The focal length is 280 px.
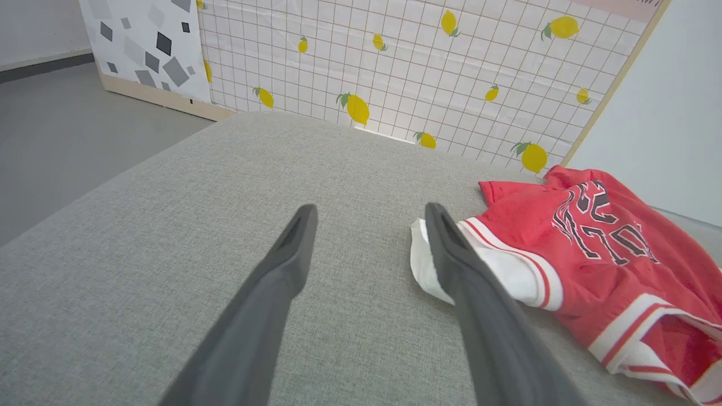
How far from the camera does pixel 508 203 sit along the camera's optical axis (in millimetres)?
263

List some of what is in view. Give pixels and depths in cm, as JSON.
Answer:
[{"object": "lemon-print grid", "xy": [423, 74], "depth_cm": 80.8}]

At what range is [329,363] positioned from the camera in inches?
6.18

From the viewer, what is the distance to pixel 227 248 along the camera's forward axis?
208 millimetres

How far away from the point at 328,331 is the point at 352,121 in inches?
32.88

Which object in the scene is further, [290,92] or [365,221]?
[290,92]

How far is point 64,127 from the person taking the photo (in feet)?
3.03

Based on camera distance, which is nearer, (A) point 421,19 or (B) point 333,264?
(B) point 333,264

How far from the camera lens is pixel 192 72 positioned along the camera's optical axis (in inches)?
38.81

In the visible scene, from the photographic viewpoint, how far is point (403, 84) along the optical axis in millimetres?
836

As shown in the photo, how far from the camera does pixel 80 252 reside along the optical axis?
0.19m

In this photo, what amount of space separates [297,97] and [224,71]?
0.28 metres

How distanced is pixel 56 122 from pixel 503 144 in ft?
5.15

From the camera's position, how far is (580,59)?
69.6 centimetres

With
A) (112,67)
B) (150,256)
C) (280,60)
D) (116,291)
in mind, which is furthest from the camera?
(112,67)

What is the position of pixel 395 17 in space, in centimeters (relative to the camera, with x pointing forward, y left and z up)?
(74.4, -9.3, 48.1)

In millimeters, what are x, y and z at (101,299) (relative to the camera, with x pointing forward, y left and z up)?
(167, 166, -69)

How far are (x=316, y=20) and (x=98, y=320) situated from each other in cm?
86.3
